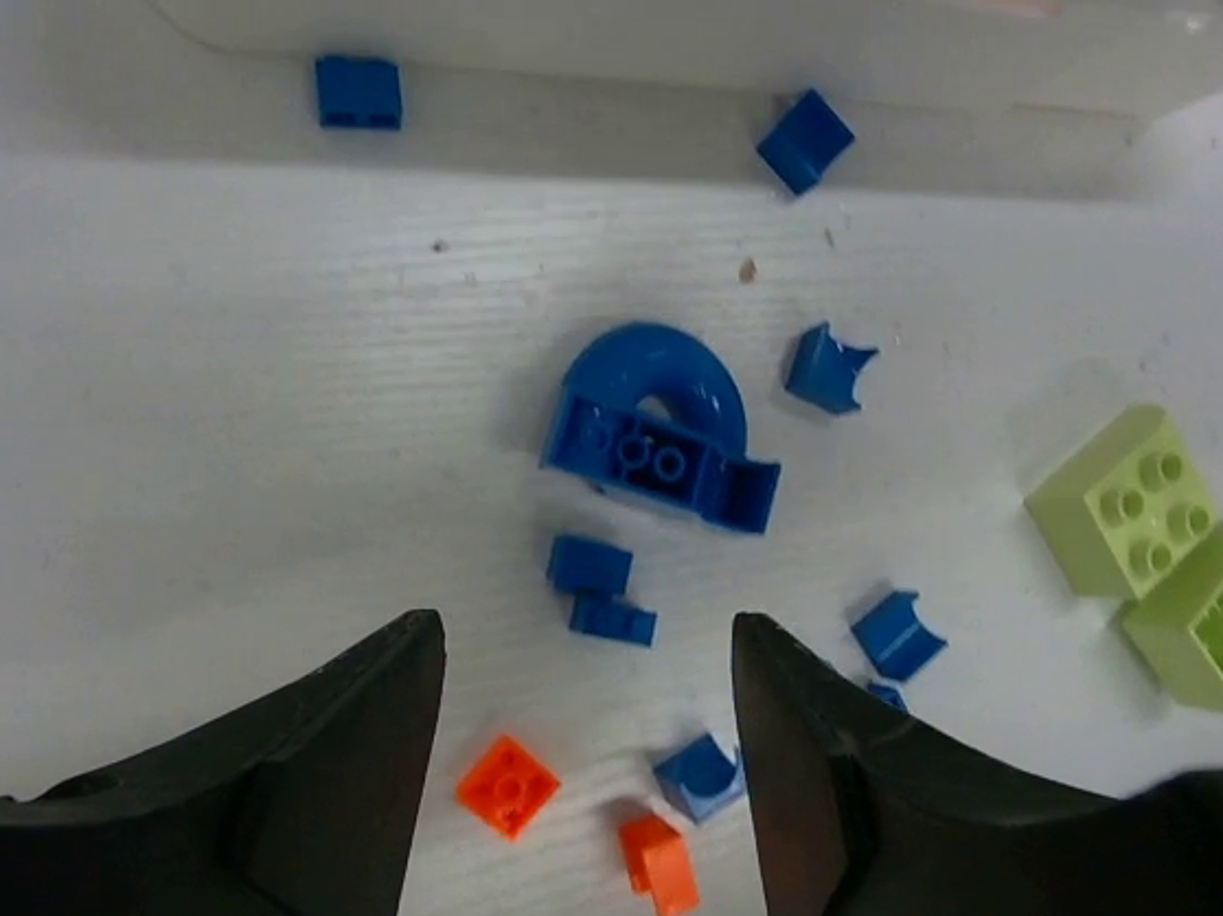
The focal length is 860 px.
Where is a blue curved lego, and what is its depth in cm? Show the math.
Pixel: (893, 636)
Edges: (878, 605), (919, 667)
Apparent size = sqrt((919 - 878)^2 + (667 - 605)^2) = 74 px
Physical size: about 1.8 cm
Distance from the camera = focal length * physical size / apparent size = 860 * 1.8 / 74 = 20.9 cm
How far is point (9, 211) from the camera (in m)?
0.152
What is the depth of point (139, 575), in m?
0.158
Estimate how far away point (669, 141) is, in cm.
19.3
